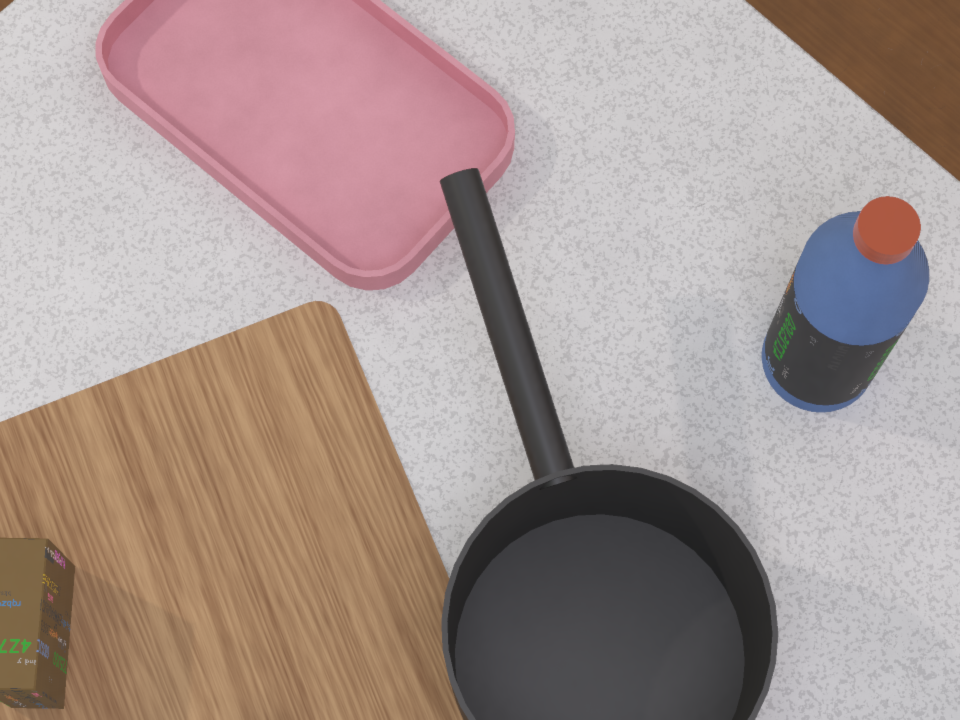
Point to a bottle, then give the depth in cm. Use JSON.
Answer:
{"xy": [846, 305], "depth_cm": 97.6}

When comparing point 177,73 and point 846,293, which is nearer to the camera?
point 846,293

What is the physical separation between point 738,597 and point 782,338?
0.142m

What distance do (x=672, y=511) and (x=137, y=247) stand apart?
353mm

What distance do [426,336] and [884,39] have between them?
3.252 ft

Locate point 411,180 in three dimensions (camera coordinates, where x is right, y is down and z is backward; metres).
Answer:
(-0.041, -0.106, -1.165)

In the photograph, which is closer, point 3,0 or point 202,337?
point 202,337

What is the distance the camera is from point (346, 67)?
3.895 ft

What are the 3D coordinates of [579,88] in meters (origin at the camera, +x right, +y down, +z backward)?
(0.060, -0.164, -1.186)

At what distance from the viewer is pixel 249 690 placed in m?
1.076

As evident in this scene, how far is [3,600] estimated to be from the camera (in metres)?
1.017

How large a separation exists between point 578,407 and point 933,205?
246 mm

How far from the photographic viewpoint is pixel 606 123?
1.179m

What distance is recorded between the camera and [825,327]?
0.998m

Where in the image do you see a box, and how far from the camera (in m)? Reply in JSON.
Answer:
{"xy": [34, 622], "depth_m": 1.014}

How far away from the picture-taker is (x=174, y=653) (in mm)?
1082

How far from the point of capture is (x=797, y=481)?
3.648ft

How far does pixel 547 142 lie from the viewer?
117.5 cm

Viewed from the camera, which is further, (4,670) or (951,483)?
(951,483)
